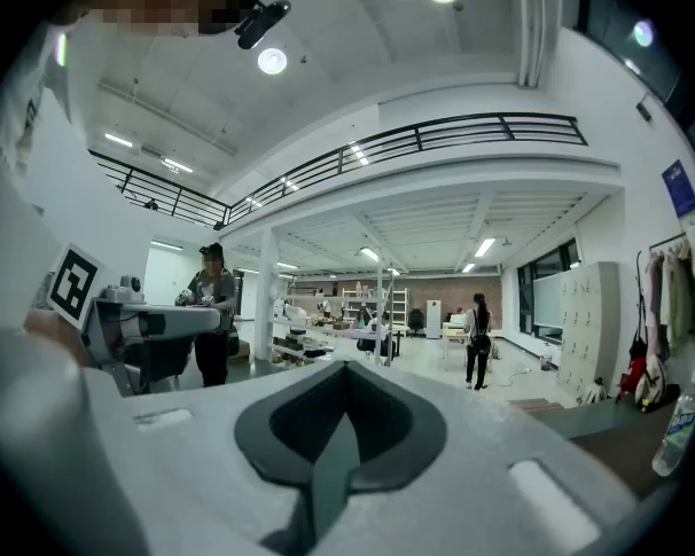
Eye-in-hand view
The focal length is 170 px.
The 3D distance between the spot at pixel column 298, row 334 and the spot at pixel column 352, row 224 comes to 228.4 cm.
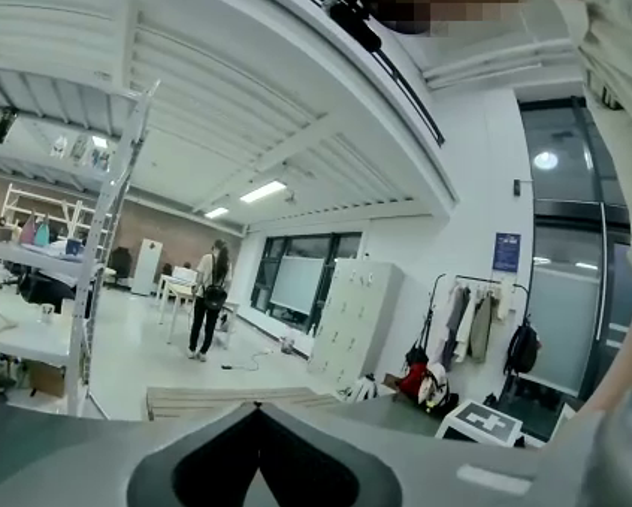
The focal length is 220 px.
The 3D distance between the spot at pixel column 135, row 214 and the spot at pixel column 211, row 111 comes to 386.5 cm.
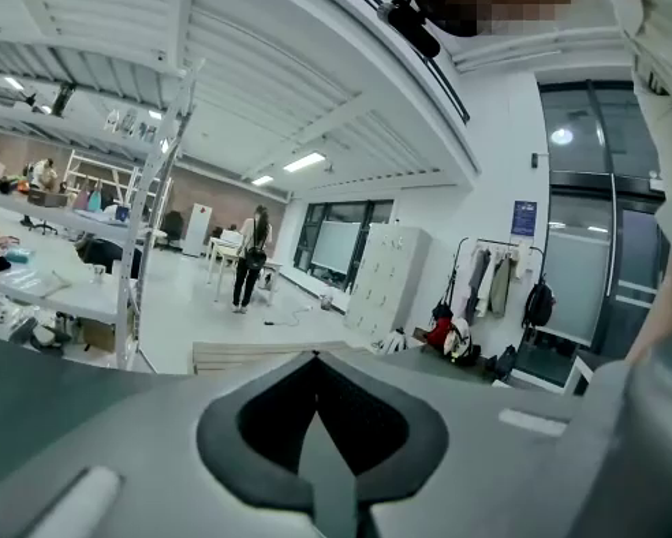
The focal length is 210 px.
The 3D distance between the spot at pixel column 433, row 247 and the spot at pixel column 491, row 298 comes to 127.5 cm.
